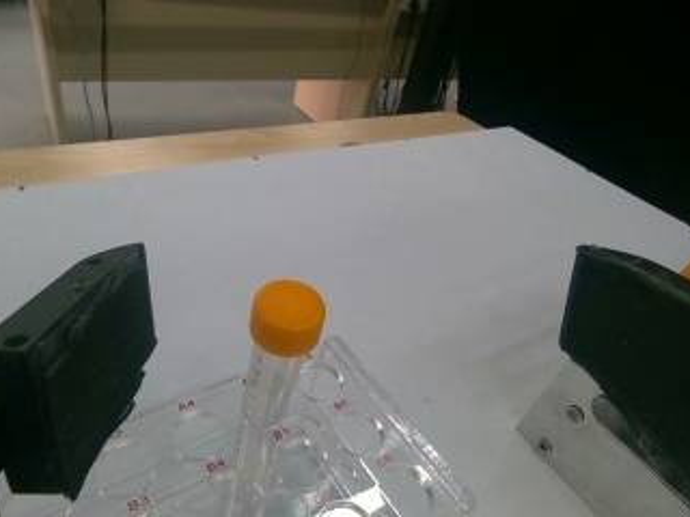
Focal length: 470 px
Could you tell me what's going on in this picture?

A clear tube with an orange cap stands in a transparent rack on a pale tabletop, between two dark gripper fingers.

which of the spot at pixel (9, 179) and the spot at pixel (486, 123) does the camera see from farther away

The spot at pixel (486, 123).

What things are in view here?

I can see a capped tube, a clear rack with red labels, gripper fingers, a metal bracket, a tabletop and some cables.

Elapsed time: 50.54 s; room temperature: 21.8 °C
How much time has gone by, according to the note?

The elapsed time is 50.54 s.

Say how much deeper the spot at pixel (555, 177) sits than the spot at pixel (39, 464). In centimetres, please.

50 cm.

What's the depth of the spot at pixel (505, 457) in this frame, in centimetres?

25 cm.

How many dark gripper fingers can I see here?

There are two dark gripper fingers.

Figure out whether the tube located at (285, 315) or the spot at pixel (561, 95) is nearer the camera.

The tube located at (285, 315).

